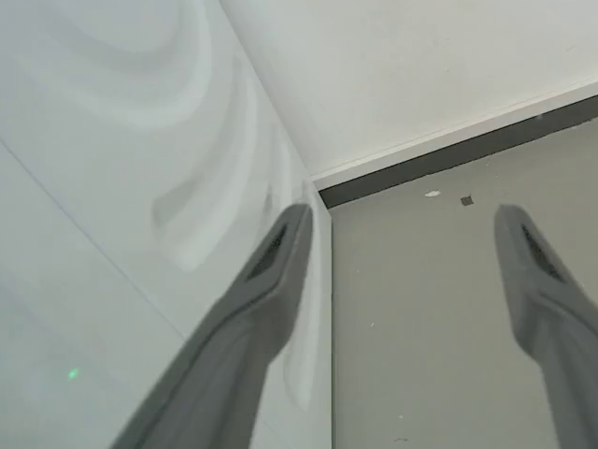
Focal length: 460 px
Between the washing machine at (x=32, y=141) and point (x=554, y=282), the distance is 0.25 m.
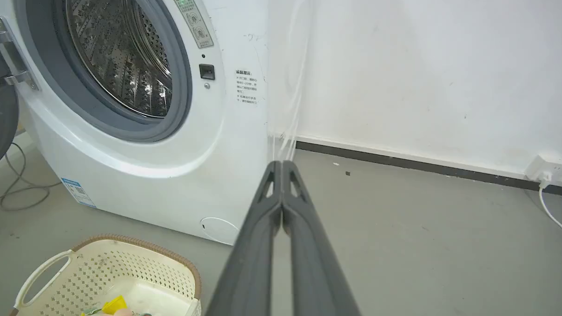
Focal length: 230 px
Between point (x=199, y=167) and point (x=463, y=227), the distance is 0.82 m.
